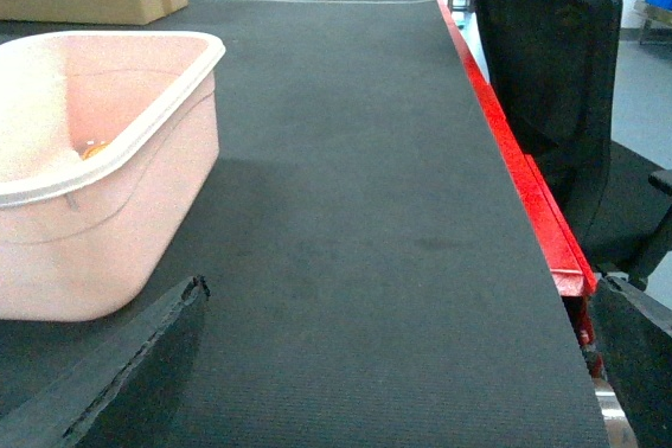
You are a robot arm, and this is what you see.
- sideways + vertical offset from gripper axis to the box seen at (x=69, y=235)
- 7.5 inches left and 4.2 inches down
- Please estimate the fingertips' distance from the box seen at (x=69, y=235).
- 10.7 inches
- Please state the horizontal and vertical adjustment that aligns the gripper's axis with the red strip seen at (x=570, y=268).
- 7.3 inches right and 8.4 inches down
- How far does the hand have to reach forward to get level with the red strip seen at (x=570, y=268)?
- 10.2 inches
